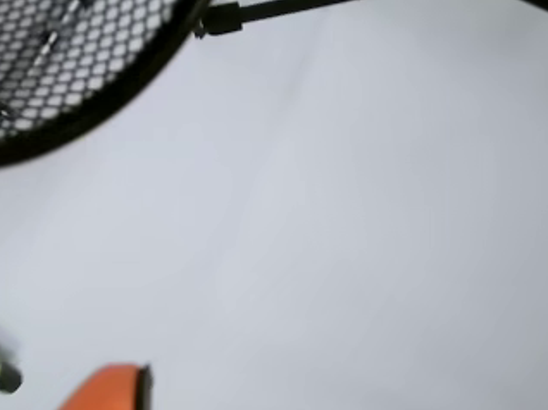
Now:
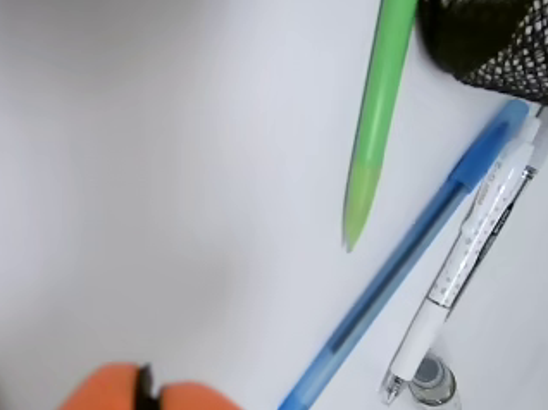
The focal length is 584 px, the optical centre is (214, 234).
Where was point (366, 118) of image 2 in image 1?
out of view
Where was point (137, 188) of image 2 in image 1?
out of view
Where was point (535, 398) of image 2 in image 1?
[177, 364]
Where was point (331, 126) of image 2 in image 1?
out of view
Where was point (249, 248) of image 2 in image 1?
out of view
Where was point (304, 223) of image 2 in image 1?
out of view
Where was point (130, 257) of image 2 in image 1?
out of view
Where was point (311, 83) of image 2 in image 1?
out of view
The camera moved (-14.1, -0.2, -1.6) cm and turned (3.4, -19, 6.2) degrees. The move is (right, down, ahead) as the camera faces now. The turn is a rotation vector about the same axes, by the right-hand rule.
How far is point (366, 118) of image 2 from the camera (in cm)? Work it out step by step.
In image 1: out of view, so can't triangulate
Estimated depth ≈ 15.2 cm
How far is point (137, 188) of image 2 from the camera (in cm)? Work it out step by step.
In image 1: out of view, so can't triangulate
Estimated depth ≈ 11.0 cm
